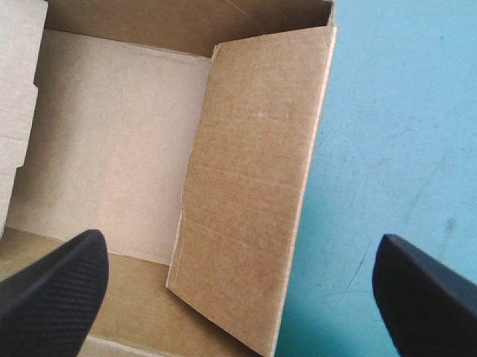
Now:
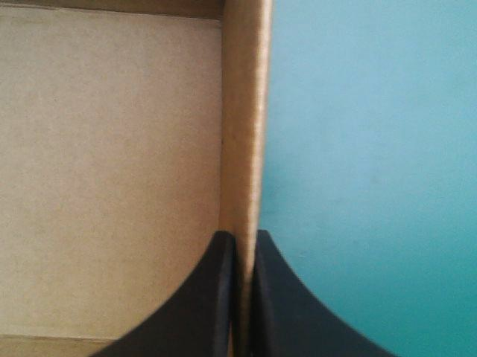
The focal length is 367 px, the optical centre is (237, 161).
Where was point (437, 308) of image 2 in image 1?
out of view
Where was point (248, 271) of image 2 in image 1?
on the gripper
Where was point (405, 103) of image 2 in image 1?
out of view
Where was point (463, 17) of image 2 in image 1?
out of view
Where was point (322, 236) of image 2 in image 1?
out of view
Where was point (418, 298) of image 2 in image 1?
out of view
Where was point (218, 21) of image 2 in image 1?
out of view
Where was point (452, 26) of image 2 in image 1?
out of view
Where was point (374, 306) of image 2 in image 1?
out of view
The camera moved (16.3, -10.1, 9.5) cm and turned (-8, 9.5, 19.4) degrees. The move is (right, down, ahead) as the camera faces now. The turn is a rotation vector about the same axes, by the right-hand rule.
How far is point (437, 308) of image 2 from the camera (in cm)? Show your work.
In image 1: out of view, so can't triangulate
Depth by eye: about 23.3 cm
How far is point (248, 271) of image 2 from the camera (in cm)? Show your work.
In image 1: it moves with the camera, so can't triangulate
Depth by eye: about 10.0 cm
